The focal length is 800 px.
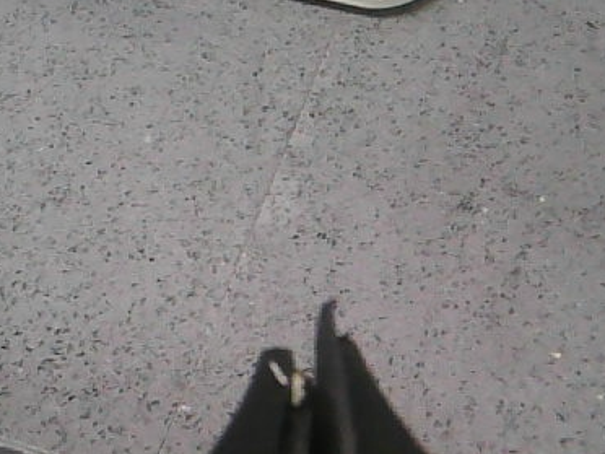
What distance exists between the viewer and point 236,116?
1.205ft

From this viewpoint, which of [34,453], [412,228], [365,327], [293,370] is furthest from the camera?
[412,228]

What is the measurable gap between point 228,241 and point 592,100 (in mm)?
183

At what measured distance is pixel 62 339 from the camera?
0.309m

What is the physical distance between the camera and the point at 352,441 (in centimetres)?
8.7

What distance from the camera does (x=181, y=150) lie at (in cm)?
35.7

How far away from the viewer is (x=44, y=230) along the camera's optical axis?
1.101 ft

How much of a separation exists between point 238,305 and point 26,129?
13.5 cm

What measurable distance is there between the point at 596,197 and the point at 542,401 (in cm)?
9.7

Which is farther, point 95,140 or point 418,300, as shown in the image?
point 95,140

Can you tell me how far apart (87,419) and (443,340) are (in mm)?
135

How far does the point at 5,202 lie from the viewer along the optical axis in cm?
34.3

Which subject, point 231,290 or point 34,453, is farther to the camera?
point 231,290

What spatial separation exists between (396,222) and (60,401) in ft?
0.488

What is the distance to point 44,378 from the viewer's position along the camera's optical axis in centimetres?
30.1

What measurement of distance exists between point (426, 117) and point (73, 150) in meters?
0.161

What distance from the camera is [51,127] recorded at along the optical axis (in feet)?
1.198

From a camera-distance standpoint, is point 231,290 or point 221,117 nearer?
point 231,290

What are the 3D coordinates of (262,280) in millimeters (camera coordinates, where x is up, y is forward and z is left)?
(-21, 322, 16)

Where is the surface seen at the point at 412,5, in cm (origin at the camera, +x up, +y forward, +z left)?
(11.4, 40.8, -5.6)

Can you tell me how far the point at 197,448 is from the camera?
0.942 ft

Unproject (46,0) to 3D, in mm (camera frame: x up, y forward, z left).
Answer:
(117, 411, 133)

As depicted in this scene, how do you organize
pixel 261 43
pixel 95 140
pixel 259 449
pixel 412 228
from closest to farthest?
pixel 259 449 → pixel 412 228 → pixel 95 140 → pixel 261 43
